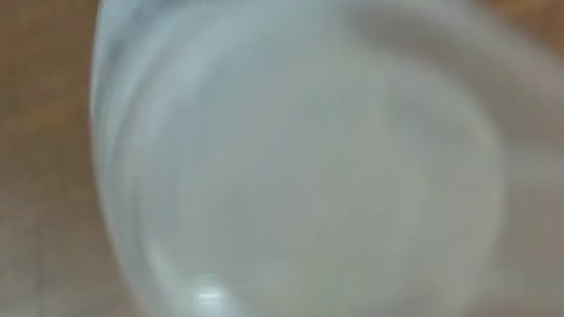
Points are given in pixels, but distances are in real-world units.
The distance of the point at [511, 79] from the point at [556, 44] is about 0.02 metres.
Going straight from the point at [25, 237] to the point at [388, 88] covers 0.13 metres.
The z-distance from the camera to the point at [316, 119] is 0.22 metres.
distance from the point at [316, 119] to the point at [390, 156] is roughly 0.03 metres
